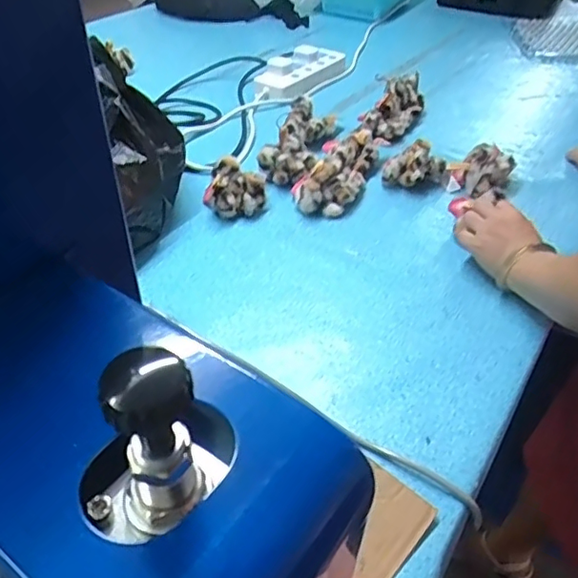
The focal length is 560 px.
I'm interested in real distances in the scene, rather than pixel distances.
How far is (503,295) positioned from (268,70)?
0.723 meters

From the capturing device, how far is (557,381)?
0.820 metres

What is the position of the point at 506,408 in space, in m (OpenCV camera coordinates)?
(0.206, 0.113, 0.528)

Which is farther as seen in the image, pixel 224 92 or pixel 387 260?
pixel 224 92

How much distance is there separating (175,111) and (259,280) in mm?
535

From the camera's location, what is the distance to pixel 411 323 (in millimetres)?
597

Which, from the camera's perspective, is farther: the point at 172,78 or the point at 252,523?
the point at 172,78

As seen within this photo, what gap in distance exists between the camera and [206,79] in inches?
44.20

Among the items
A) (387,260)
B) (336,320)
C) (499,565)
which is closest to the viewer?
(336,320)

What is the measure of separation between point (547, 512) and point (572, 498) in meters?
0.059

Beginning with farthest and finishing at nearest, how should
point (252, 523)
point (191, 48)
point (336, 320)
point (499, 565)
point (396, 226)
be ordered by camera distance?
point (191, 48)
point (499, 565)
point (396, 226)
point (336, 320)
point (252, 523)

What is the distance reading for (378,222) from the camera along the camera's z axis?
76.9cm

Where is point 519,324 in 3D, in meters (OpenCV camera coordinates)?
(0.246, 0.038, 0.597)

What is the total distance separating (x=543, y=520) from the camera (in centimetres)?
101.8

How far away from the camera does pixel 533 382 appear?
2.764ft

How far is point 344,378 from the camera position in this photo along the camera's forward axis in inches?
21.59

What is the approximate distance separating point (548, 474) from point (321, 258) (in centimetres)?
59.8

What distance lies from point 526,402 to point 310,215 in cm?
45.7

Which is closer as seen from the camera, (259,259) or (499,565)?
(259,259)

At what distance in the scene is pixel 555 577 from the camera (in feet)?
3.549

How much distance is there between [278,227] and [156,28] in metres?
1.177

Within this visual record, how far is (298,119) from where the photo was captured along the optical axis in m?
0.926

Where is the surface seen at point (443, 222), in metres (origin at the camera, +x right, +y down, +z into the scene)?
(0.201, -0.086, 0.728)
